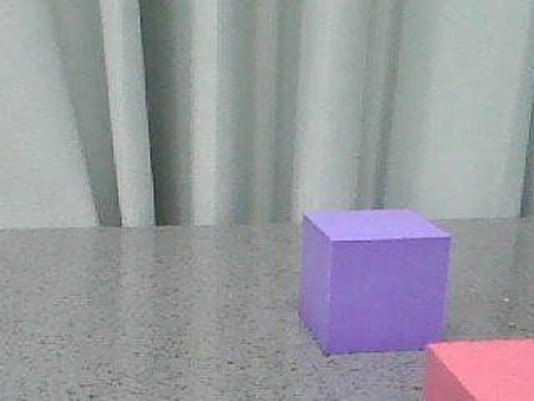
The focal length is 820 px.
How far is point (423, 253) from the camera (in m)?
0.405
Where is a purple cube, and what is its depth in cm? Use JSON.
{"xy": [372, 264], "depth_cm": 40.3}
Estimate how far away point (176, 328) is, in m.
0.452
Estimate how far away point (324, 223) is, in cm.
42.9
